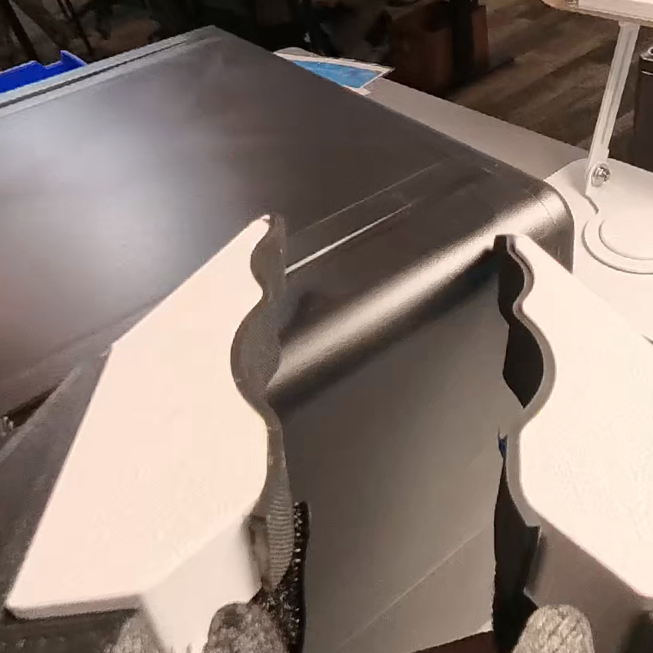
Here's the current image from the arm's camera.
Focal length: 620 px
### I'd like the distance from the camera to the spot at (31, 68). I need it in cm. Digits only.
74.1

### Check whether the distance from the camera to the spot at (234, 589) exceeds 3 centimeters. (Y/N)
Y

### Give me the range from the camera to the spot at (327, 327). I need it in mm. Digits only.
142

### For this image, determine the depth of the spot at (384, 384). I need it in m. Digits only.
0.154

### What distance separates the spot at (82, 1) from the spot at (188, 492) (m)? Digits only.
5.559

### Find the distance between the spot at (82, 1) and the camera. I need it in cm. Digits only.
473.7

